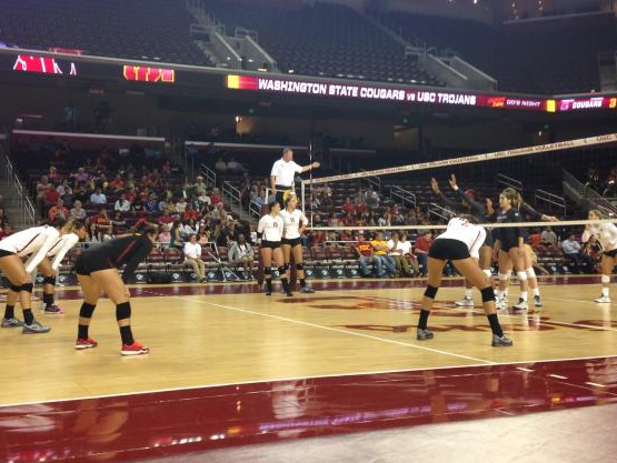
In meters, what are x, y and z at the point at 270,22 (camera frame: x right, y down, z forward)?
(-1.65, -9.15, 31.56)

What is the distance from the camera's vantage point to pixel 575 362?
624cm

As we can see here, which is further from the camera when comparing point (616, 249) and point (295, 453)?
point (616, 249)

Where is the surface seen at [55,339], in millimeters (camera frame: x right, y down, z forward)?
(-2693, 1147, 7695)

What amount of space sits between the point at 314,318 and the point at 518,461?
6.35 m

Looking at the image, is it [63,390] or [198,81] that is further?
[198,81]

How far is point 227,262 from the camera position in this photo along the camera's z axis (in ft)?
61.3

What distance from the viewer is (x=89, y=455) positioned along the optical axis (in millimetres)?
3394

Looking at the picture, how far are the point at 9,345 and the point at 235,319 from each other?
316cm

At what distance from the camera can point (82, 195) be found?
20439 mm

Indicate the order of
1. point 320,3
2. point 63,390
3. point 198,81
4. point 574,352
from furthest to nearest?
point 320,3, point 198,81, point 574,352, point 63,390

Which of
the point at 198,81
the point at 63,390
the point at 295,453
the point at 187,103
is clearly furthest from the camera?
the point at 187,103

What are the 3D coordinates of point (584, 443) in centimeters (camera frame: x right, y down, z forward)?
(131, 101, 365)

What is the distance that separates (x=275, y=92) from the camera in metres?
25.5

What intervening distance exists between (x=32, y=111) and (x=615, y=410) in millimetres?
26154

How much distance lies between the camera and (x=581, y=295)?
1397 cm

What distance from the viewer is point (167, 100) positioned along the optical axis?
2918 cm

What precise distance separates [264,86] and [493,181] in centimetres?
1042

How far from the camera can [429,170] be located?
29480mm

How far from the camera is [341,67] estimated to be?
29284 millimetres

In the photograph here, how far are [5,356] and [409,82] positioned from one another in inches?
968

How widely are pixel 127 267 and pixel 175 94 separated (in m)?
20.3

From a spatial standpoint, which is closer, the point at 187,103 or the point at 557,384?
the point at 557,384
